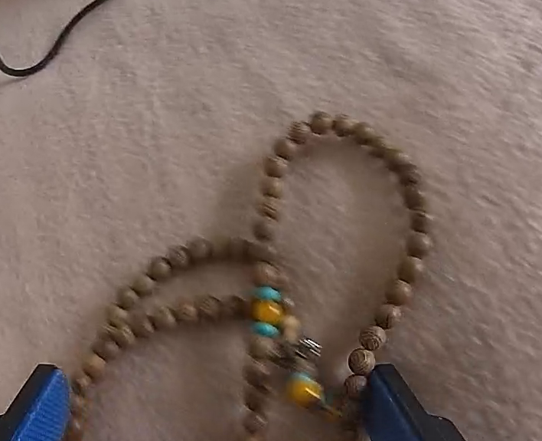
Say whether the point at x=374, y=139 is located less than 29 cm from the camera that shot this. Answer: yes
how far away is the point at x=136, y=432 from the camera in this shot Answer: Roughly 12.1 cm from the viewpoint.
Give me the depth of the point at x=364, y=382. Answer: 11.1 cm.
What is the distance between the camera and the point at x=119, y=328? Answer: Depth: 13.0 cm.
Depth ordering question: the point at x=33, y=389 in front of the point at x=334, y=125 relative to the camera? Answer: yes
